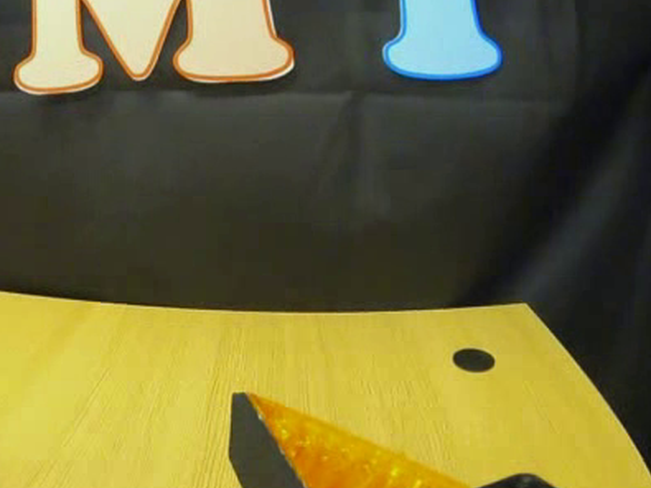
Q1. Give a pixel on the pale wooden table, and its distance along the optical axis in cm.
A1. (167,355), 60.9 cm

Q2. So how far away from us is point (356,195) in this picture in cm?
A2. 71.3 cm

